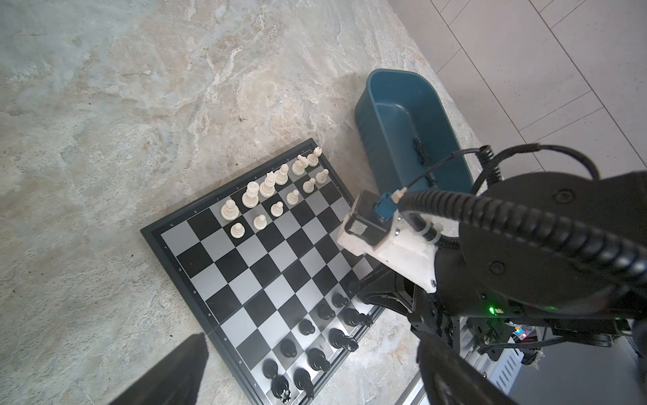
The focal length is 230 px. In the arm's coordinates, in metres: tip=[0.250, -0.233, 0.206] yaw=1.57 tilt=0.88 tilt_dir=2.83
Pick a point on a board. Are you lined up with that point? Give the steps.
Board: at (254, 283)
Going straight down, the gripper lands at: (253, 322)
Gap right in the picture ≈ -0.002 m
Gap up in the picture ≈ 0.039 m
Picture right, in the arm's axes = (cos(yaw), sin(yaw)) = (cos(1.57), sin(1.57)) = (0.001, 1.000)
Picture up, in the arm's axes = (-sin(yaw), cos(yaw)) = (-1.000, 0.001)
Move = gap right · picture right + gap up · picture up = -0.002 · (0.001, 1.000) + 0.039 · (-1.000, 0.001) = (-0.039, -0.002) m
New position = tip + move = (0.250, -0.233) + (-0.039, -0.002) = (0.211, -0.235) m
Distance to move = √((-0.039)² + (-0.002)²) = 0.039 m
Lined up (within 0.02 m)? 0.039 ≥ 0.02, so no
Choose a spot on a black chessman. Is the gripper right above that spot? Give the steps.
Black chessman: at (340, 341)
Going straight down, the gripper lands at: (253, 322)
Gap right in the picture ≈ 0.101 m
Gap up in the picture ≈ -0.021 m
Picture right, in the arm's axes = (cos(yaw), sin(yaw)) = (cos(1.57), sin(1.57)) = (0.001, 1.000)
Picture up, in the arm's axes = (-sin(yaw), cos(yaw)) = (-1.000, 0.001)
Move = gap right · picture right + gap up · picture up = 0.101 · (0.001, 1.000) + (-0.021) · (-1.000, 0.001) = (0.021, 0.101) m
New position = tip + move = (0.250, -0.233) + (0.021, 0.101) = (0.271, -0.132) m
Distance to move = √(0.021² + 0.101²) = 0.103 m
Lined up (within 0.02 m)? 0.103 ≥ 0.02, so no
